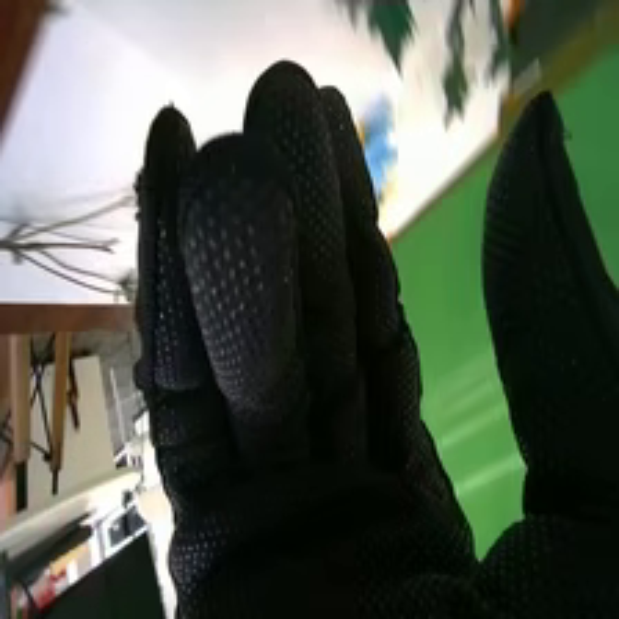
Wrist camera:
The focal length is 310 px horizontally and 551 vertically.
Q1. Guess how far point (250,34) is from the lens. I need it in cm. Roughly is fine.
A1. 15

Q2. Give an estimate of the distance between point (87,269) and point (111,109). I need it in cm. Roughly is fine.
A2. 9

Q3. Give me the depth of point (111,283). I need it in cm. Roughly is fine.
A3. 23

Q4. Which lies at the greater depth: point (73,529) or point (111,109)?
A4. point (73,529)

